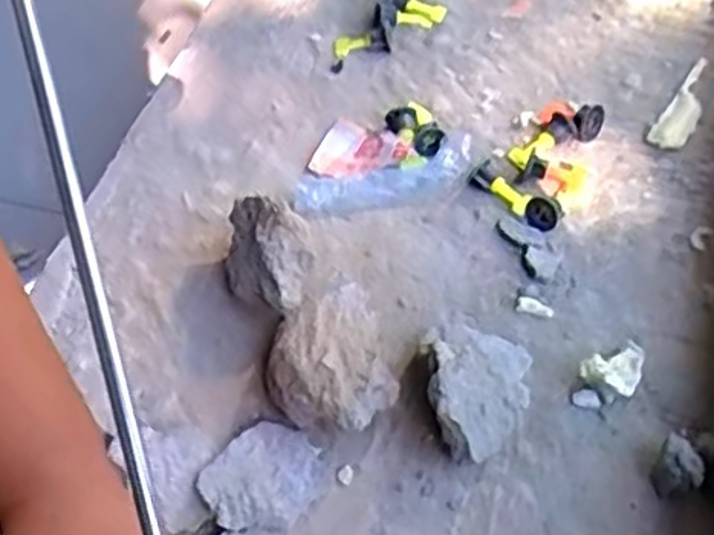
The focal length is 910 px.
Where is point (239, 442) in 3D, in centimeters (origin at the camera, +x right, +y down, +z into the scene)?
(-8.7, 13.0, 66.6)

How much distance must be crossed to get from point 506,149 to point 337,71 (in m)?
0.209

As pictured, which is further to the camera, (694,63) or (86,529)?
(694,63)

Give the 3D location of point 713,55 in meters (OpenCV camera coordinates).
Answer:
(0.363, -0.216, 0.957)

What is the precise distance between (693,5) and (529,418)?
0.574 m

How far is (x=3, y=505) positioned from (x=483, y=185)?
574 millimetres

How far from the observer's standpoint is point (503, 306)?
2.515ft

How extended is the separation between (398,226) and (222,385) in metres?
0.220

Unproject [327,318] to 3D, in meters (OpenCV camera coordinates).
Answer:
(-0.022, 0.039, 0.694)

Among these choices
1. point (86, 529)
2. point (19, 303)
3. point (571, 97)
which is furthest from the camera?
point (571, 97)

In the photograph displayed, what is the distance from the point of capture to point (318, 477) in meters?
0.656

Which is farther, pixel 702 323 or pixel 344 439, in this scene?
pixel 702 323

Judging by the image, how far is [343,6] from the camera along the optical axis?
1.045 meters

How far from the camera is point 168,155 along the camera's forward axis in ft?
2.896

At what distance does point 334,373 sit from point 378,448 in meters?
0.070

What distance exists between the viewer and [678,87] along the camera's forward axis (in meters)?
0.944

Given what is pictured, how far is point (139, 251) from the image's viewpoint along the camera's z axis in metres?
0.817

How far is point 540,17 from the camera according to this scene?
1.021m

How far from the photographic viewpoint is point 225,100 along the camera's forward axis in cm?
92.5

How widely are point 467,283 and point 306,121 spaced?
250mm

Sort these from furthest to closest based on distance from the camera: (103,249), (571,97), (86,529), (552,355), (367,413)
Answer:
(571,97)
(103,249)
(552,355)
(367,413)
(86,529)

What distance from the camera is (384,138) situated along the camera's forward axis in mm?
877

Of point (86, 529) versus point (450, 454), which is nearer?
point (86, 529)
